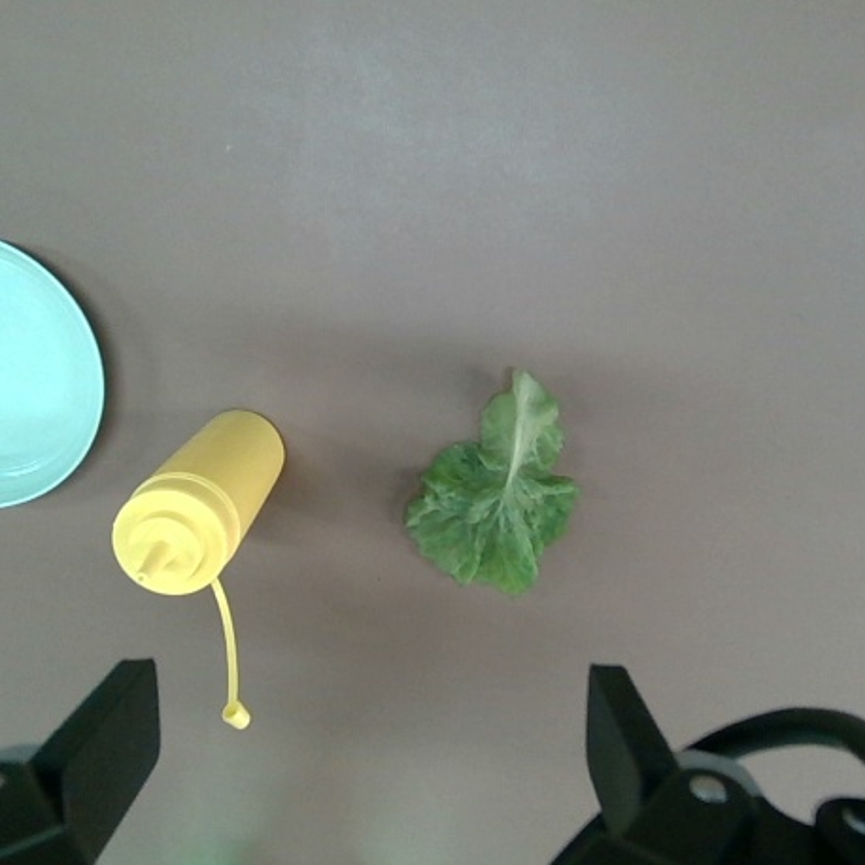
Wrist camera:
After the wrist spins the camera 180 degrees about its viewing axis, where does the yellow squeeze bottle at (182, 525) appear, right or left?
right

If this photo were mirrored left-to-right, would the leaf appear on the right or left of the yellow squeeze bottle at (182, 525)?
left

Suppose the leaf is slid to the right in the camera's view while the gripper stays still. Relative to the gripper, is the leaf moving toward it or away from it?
away from it

